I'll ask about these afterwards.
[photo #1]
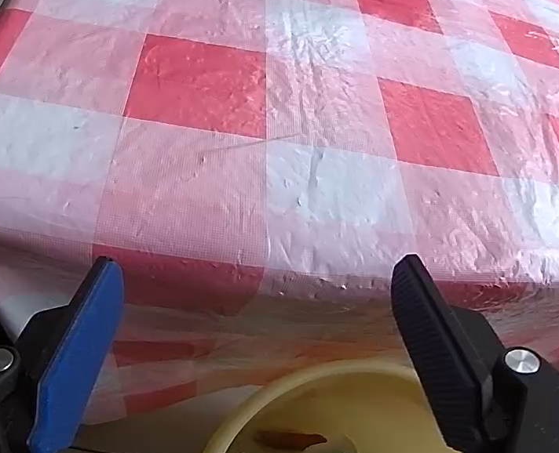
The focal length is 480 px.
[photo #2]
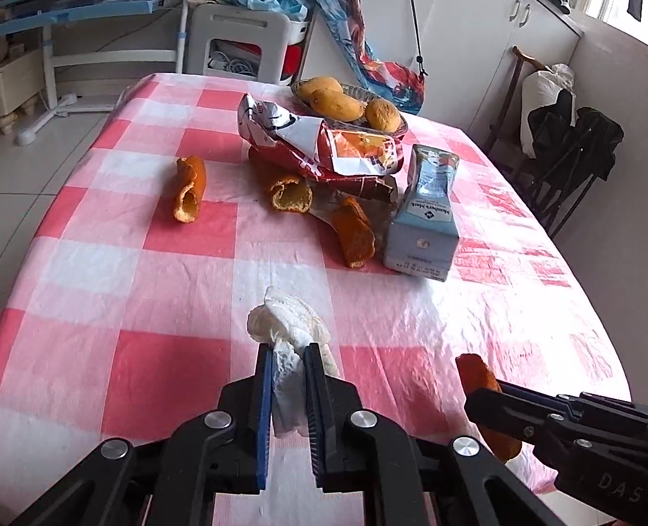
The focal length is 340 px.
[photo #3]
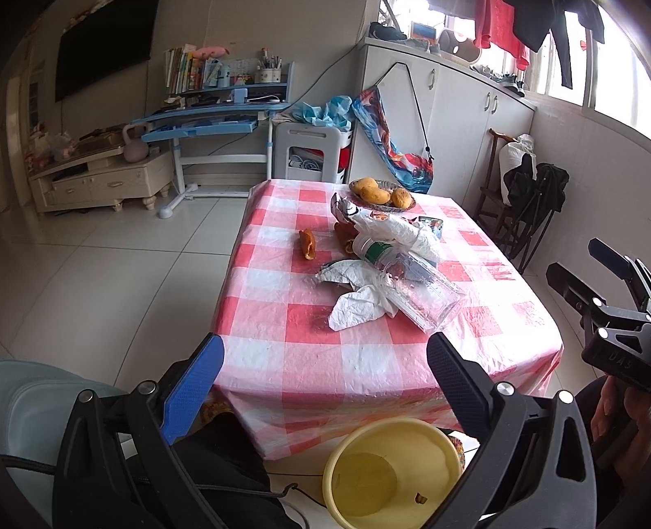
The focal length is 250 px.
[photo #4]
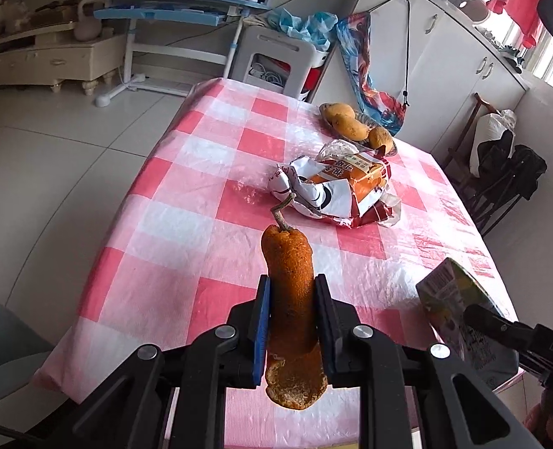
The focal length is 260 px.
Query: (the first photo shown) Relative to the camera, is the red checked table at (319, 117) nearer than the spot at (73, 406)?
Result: no
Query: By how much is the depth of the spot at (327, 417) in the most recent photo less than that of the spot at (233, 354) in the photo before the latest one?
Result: 3.7 inches
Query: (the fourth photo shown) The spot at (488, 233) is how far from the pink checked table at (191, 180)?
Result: roughly 56.5 inches
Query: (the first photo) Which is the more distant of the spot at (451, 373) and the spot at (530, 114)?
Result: the spot at (530, 114)
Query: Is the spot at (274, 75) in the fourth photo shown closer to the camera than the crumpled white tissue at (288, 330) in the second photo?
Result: no
